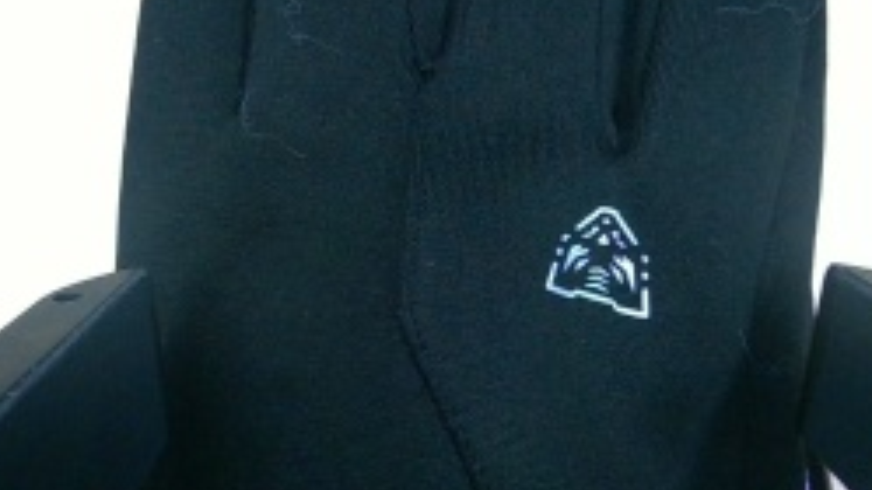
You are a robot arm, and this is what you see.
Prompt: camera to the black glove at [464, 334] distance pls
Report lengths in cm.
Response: 10.3

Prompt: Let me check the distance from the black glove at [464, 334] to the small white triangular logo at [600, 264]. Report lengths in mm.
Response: 21

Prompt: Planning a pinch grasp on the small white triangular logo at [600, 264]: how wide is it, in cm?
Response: 1.3

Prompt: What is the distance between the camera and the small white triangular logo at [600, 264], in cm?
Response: 10.5

